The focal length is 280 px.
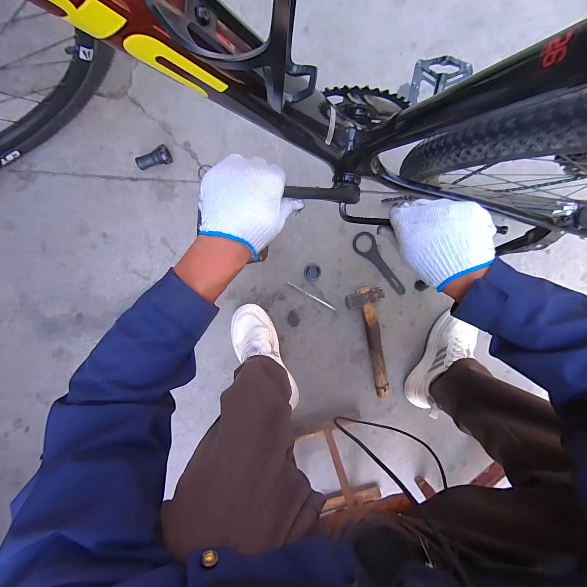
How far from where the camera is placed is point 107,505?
196mm

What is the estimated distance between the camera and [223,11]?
0.178 meters

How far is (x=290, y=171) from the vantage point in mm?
691

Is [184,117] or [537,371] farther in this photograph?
[184,117]

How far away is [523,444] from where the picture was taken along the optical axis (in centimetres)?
39.4

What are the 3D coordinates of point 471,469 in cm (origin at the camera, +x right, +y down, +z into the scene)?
(50.3, 49.6, 77.7)

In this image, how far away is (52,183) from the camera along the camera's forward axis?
65.1cm

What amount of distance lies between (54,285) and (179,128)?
0.487 meters

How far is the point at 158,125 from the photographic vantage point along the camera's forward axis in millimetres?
658

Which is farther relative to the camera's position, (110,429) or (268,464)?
(268,464)

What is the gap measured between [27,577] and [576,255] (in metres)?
1.117

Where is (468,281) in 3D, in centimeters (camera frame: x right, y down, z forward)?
(19.3, -1.4, 30.4)

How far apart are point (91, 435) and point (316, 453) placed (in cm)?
67.6

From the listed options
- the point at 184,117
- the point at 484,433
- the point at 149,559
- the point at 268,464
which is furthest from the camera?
the point at 184,117

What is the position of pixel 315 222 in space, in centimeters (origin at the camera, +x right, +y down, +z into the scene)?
(5.6, -18.2, 70.2)

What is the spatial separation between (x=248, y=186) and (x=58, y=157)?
2.097 ft

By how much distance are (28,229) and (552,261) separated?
1.329 meters

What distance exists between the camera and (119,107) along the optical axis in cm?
65.0

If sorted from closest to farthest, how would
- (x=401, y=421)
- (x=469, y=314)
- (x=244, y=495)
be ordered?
1. (x=244, y=495)
2. (x=469, y=314)
3. (x=401, y=421)

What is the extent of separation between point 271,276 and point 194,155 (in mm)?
349

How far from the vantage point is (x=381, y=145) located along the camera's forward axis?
354 mm

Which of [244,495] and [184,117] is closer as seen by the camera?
[244,495]

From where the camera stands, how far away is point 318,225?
70.3 centimetres
